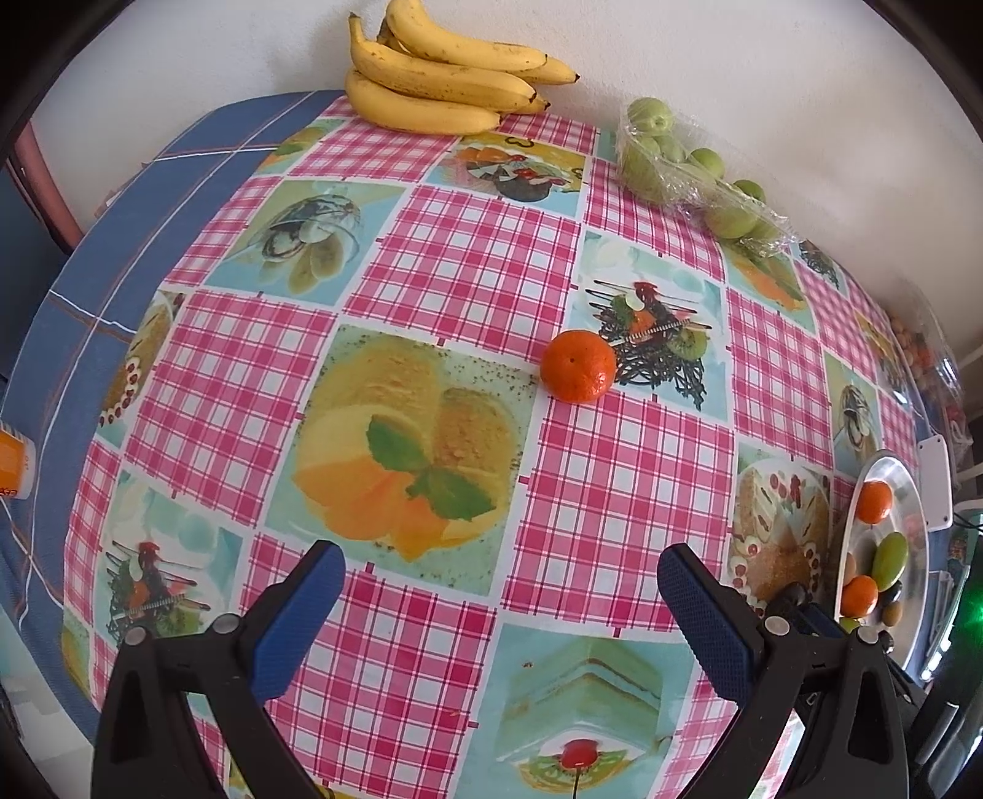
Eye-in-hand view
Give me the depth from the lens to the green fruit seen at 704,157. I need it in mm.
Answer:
257
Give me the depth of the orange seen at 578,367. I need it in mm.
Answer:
172
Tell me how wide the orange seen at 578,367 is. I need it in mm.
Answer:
38
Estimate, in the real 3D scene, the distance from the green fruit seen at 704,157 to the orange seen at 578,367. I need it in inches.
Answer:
12.1
